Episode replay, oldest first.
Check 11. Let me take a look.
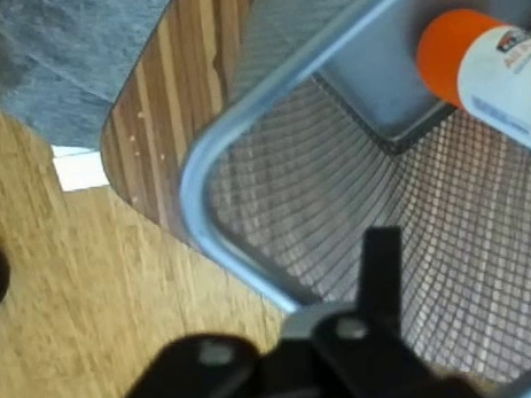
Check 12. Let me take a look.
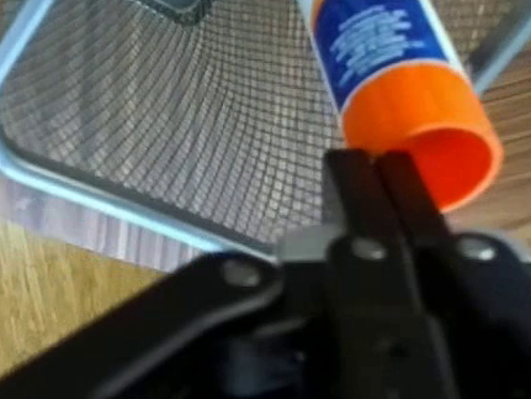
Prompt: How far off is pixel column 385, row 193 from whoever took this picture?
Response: roughly 0.15 m

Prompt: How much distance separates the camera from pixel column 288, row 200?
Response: roughly 0.36 m

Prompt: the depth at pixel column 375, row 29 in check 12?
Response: roughly 0.18 m

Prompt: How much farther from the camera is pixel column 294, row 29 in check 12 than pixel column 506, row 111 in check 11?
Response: 0.10 m

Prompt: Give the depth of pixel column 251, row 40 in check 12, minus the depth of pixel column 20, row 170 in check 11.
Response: -1.13 m

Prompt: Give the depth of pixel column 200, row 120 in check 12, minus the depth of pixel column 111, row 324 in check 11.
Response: -1.26 m

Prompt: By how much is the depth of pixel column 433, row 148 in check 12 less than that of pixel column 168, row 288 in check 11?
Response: 1.38 m

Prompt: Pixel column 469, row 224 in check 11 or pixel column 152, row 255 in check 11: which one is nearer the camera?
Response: pixel column 469, row 224 in check 11

